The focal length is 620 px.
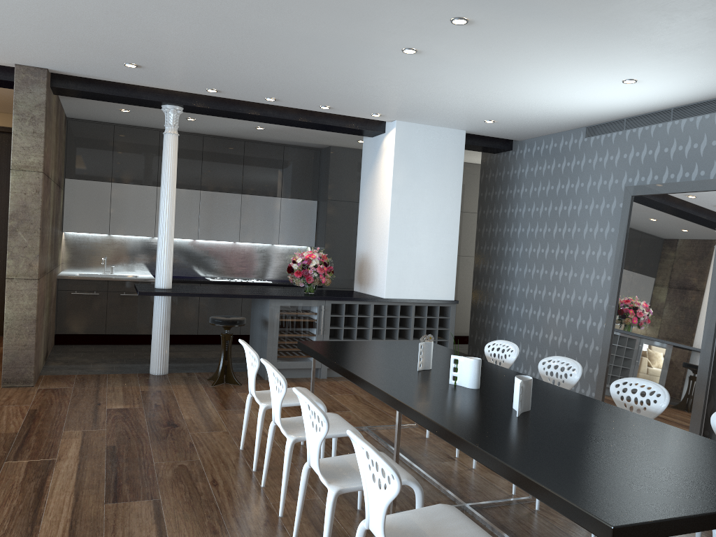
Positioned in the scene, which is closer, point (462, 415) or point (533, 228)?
point (462, 415)

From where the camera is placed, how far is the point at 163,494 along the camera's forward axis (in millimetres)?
3639

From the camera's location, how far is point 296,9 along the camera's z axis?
154 inches

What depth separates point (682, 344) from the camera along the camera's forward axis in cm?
541

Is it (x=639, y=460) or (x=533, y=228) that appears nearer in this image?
(x=639, y=460)

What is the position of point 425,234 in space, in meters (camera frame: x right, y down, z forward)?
(0.80, -0.40, 7.36)

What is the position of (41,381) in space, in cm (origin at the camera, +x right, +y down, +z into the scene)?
(-312, 111, 612)

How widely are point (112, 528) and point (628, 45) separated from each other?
433 cm

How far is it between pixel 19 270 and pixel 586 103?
5.55 m

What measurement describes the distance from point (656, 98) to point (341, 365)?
3.75m

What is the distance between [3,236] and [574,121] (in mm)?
7396

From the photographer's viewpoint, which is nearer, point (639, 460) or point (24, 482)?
point (639, 460)

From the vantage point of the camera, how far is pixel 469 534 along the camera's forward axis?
2378 millimetres

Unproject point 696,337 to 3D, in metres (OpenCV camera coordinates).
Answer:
(2.89, 0.59, 5.29)

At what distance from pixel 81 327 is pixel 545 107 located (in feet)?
20.6

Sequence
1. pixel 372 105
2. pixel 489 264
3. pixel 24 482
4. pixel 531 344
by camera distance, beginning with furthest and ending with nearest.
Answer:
1. pixel 489 264
2. pixel 531 344
3. pixel 372 105
4. pixel 24 482

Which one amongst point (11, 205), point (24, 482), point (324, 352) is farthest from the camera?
point (11, 205)

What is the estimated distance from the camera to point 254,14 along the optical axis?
405 centimetres

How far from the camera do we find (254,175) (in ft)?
30.4

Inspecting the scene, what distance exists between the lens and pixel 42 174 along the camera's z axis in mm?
5816

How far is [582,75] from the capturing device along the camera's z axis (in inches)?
195

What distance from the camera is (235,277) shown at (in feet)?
30.8

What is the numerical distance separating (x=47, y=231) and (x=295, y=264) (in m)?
2.62
